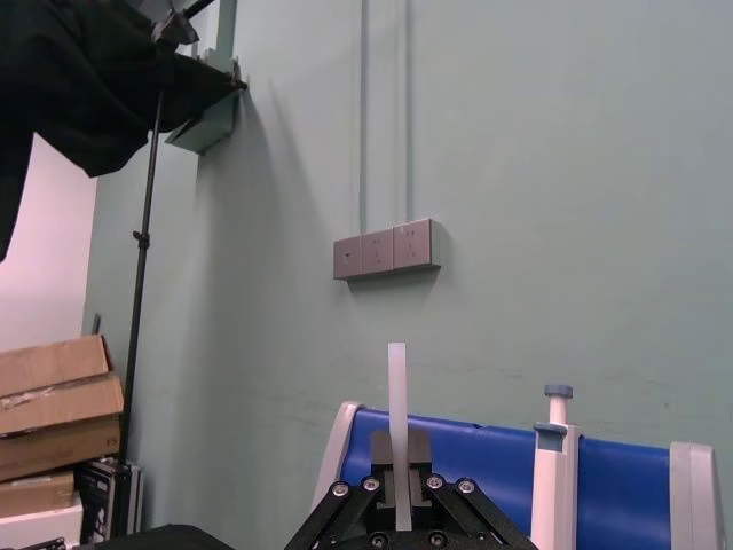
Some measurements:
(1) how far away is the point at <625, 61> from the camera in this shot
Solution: 686 mm
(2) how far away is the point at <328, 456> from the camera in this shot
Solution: 425 mm
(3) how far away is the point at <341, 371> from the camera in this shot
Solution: 1017 mm
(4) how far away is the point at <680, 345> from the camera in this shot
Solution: 596 mm
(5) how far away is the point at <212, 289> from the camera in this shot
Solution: 1466 mm
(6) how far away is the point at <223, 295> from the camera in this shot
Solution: 1410 mm
